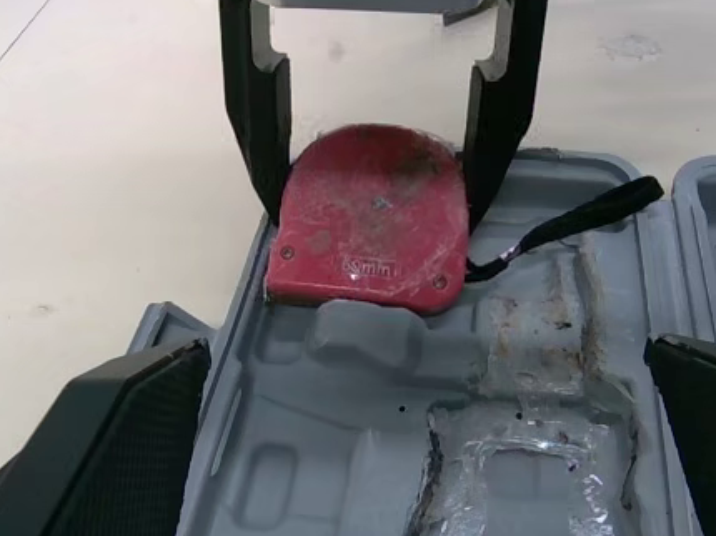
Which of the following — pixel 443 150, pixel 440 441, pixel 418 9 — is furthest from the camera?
pixel 443 150

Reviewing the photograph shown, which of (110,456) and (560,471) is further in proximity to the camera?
(560,471)

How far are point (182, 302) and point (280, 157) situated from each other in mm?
64

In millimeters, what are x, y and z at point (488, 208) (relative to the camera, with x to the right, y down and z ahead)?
(44, -20, 225)

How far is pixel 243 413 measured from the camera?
0.595 ft

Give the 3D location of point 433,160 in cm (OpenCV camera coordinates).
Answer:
(2.3, -3.4, 20.8)

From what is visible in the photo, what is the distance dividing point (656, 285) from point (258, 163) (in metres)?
0.13

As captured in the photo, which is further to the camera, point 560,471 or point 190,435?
point 560,471

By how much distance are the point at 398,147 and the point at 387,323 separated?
60mm

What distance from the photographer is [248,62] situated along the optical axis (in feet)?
0.62

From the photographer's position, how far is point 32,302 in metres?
0.25

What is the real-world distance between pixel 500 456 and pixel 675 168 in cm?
13.5

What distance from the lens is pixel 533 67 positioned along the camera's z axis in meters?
0.18

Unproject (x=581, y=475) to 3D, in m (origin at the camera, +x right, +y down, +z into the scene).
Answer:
(0.056, 0.052, 0.160)

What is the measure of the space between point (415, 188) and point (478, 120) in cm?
3.1

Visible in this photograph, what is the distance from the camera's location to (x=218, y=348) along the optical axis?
18.8cm

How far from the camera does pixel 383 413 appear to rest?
18.0 centimetres

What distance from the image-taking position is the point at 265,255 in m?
0.21

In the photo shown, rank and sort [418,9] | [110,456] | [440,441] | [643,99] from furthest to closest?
[643,99] > [440,441] > [418,9] > [110,456]

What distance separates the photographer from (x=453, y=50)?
0.31 m

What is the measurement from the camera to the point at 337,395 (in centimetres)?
18.5

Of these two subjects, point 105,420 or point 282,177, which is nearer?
point 105,420

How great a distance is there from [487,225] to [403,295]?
50 mm
